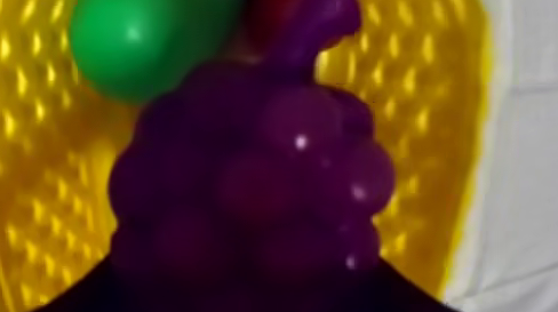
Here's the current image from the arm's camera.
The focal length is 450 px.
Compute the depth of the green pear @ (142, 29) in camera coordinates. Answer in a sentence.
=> The depth is 0.160 meters.
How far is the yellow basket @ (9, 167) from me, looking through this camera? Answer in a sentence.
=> The camera is 0.148 meters from the yellow basket @ (9, 167).
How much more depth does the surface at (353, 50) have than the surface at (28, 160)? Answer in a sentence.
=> The surface at (353, 50) is 0.063 meters farther back.
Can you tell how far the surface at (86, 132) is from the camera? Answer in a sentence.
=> It's about 0.209 meters away.
